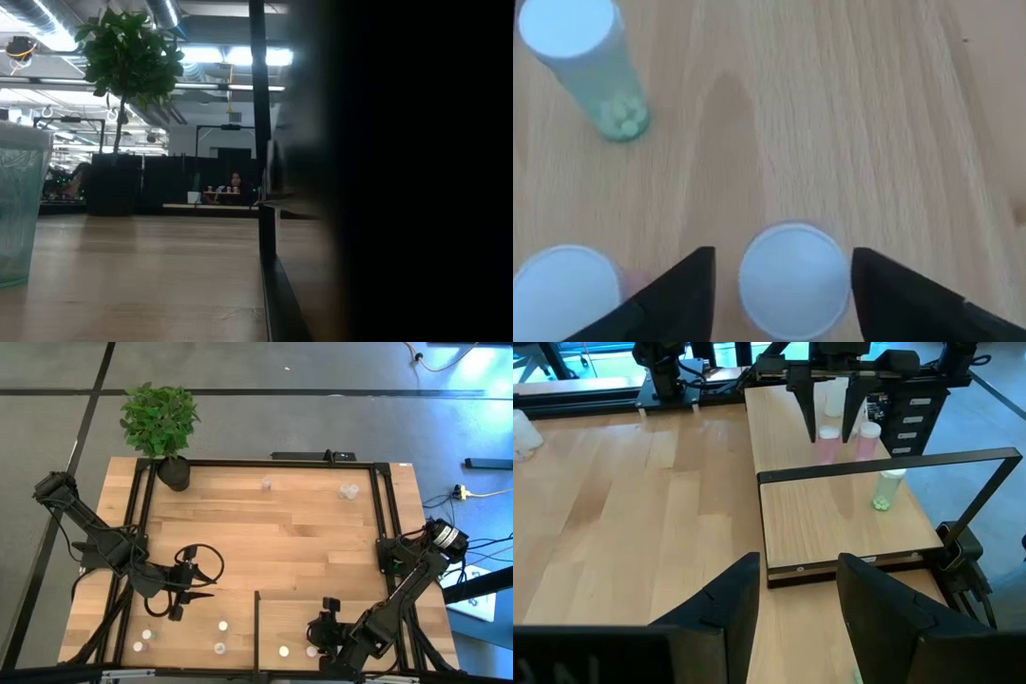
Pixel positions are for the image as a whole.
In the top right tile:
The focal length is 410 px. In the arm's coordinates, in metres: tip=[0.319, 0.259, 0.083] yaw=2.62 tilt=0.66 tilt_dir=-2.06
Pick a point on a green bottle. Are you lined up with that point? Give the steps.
Green bottle: at (586, 52)
Going straight down, the gripper lands at: (790, 261)
Offset right in the picture ≈ -0.055 m
Offset up in the picture ≈ 0.053 m
Picture right, in the arm's axes = (cos(yaw), sin(yaw)) = (cos(2.62), sin(2.62)) = (-0.867, 0.498)
Picture up, in the arm's axes = (-sin(yaw), cos(yaw)) = (-0.498, -0.867)
Move = offset right * picture right + offset up * picture up = -0.055 * (-0.867, 0.498) + 0.053 * (-0.498, -0.867) = (0.021, -0.073) m
New position = tip + move = (0.319, 0.259) + (0.021, -0.073) = (0.340, 0.186) m
Length of the move = sqrt(0.021^2 + (-0.073)^2) = 0.076 m
Lined up (within 0.02 m)? 0.076 >= 0.02, so no
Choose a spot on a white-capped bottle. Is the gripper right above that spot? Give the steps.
White-capped bottle: at (793, 280)
Going straight down, the gripper lands at: (790, 261)
Offset right in the picture ≈ 0.000 m
Offset up in the picture ≈ -0.007 m
Picture right, in the arm's axes = (cos(yaw), sin(yaw)) = (cos(2.62), sin(2.62)) = (-0.867, 0.498)
Picture up, in the arm's axes = (-sin(yaw), cos(yaw)) = (-0.498, -0.867)
Move = offset right * picture right + offset up * picture up = 0.000 * (-0.867, 0.498) + (-0.007) * (-0.498, -0.867) = (0.003, 0.006) m
New position = tip + move = (0.319, 0.259) + (0.003, 0.006) = (0.322, 0.265) m
Length of the move = sqrt(0.003^2 + 0.006^2) = 0.007 m
Lined up (within 0.02 m)? 0.007 < 0.02, so yes
